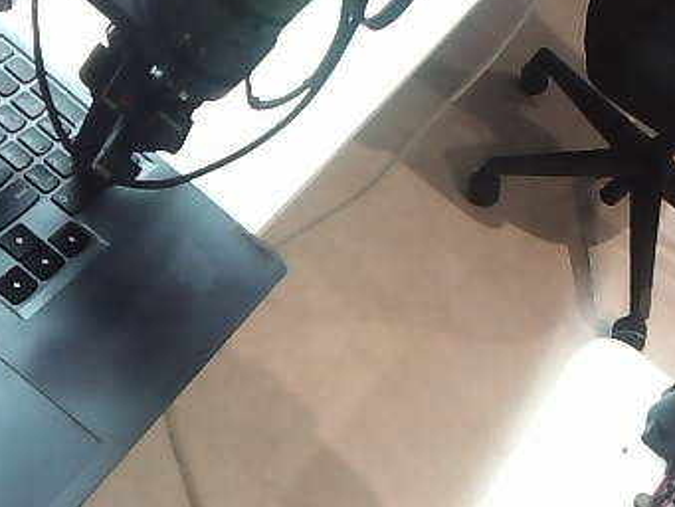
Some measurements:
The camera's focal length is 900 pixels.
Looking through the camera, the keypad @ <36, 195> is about 0.48 metres away.
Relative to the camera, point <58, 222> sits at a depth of 0.48 metres.
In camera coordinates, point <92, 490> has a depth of 0.41 metres.
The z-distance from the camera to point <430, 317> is 1.58 metres.
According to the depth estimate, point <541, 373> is 1.62 metres from the camera.
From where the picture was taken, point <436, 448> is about 1.44 metres away.
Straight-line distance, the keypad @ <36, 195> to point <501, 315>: 1.27 metres.
